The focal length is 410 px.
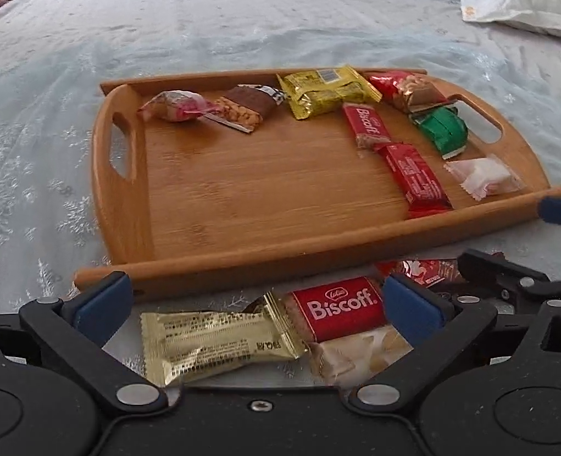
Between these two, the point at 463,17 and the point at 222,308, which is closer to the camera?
the point at 222,308

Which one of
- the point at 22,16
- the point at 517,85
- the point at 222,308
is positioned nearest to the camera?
the point at 222,308

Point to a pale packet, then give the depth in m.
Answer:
[364,352], 0.185 m

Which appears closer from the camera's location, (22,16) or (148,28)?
(148,28)

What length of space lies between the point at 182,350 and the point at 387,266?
127 mm

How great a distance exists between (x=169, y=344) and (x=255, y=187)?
5.32 inches

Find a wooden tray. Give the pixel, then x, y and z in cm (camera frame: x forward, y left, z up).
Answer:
(240,264), at (21.3, 2.0, -1.9)

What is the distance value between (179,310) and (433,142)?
26.9cm

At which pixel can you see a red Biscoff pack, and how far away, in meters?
(337,305), 0.216 meters

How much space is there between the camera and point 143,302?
0.213m

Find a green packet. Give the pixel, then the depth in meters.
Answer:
(442,127), 0.345 meters

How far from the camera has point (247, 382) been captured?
186mm

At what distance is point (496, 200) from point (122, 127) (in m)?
0.309

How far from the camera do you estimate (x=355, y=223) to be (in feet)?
0.881

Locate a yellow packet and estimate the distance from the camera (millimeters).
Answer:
(328,92), 378 millimeters

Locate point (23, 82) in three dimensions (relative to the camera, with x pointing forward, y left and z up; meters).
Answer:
(0.370, 0.286, 0.155)

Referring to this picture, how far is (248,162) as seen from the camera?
1.014 feet

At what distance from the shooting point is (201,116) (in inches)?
13.92

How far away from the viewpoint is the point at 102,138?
26.0cm

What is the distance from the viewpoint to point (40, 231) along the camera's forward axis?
23.7 centimetres

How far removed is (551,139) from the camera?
15.63 inches

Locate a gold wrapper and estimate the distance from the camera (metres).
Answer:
(207, 343), 0.190 metres

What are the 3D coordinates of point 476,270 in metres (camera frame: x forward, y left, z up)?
(0.202, -0.105, -0.025)
